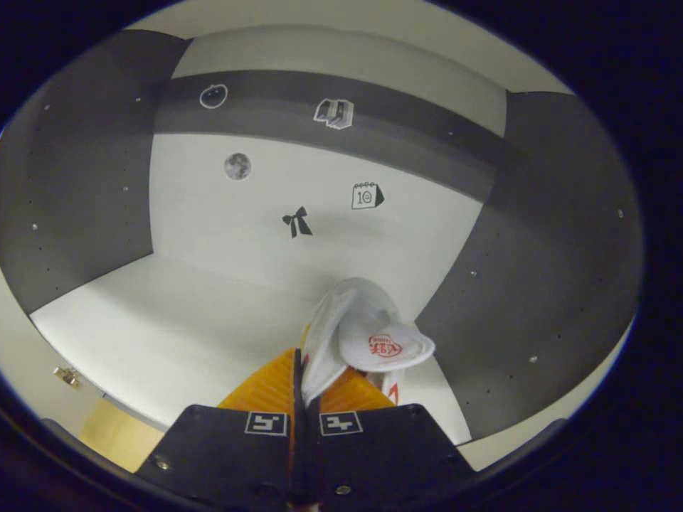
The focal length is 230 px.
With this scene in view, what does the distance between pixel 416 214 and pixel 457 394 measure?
26.7 cm

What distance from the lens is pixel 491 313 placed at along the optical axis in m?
0.212

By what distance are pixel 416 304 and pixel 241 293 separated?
0.942 feet

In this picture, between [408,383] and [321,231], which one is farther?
[321,231]

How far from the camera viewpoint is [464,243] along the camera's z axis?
30.9cm

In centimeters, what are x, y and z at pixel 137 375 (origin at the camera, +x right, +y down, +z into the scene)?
(-16.8, 11.8, 10.7)

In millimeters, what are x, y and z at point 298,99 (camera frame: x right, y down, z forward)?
(-42, -225, 217)

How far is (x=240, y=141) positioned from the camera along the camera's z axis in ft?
0.794

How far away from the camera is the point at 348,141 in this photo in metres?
0.248

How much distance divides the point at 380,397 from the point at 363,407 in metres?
0.013

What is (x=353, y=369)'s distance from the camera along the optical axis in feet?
0.388

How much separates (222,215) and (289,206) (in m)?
0.104

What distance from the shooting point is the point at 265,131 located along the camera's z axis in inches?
9.34

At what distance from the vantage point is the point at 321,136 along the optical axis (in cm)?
24.5

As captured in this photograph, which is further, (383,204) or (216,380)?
(383,204)

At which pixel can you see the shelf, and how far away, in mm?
(164, 319), 191 mm

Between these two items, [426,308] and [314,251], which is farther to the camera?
[426,308]

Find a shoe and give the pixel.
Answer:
[361, 338]

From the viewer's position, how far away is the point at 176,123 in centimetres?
21.1
